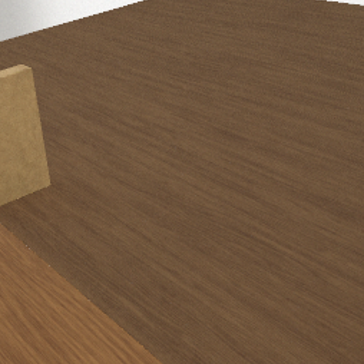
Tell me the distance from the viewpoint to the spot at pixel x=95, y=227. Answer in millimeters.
2390 millimeters
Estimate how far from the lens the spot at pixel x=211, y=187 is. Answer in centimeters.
264.2 centimeters
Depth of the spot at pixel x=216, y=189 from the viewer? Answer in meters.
2.618 meters
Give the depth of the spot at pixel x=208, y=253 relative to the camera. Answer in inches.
87.4 inches
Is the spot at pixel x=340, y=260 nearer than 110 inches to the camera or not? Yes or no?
yes
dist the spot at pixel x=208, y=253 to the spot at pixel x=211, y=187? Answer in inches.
19.0 inches
